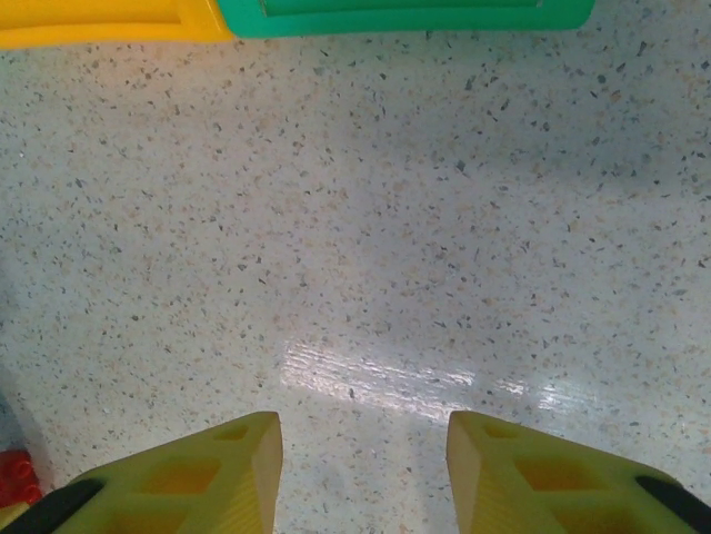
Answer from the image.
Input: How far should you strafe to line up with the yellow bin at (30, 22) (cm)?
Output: Left by 12.8 centimetres.
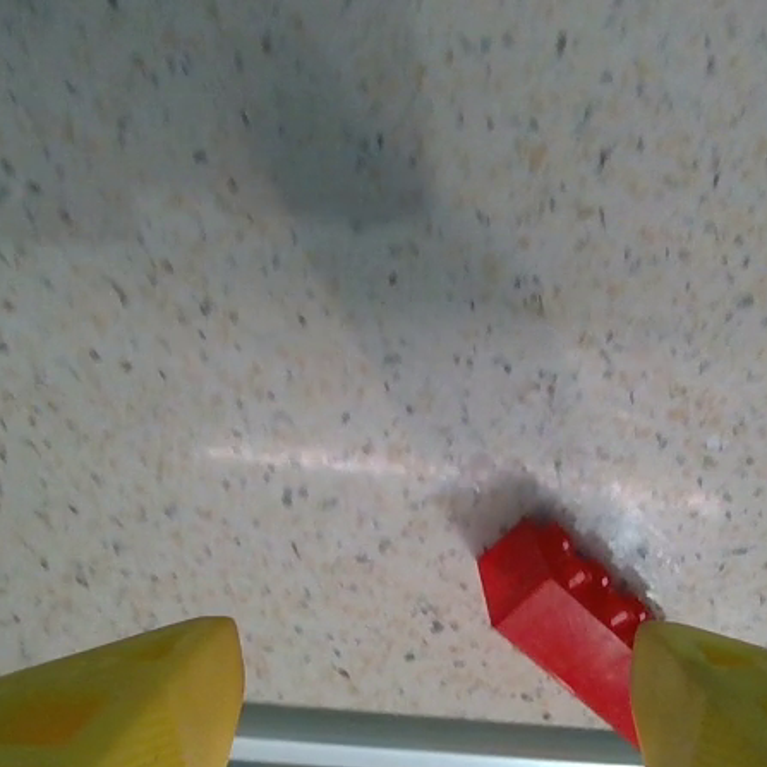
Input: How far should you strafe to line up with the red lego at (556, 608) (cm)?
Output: Right by 2.9 centimetres.
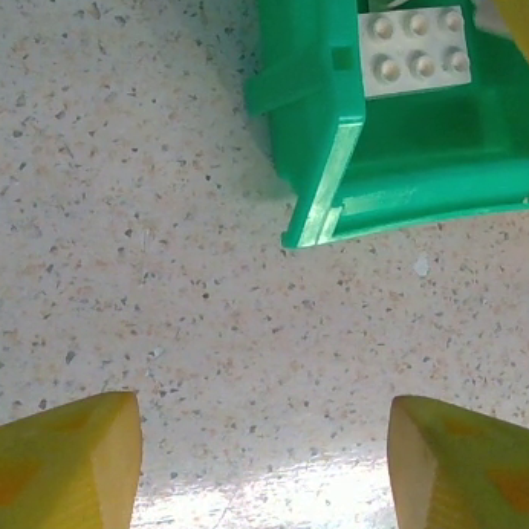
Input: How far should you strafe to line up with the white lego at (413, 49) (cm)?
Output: Right by 5.7 centimetres.
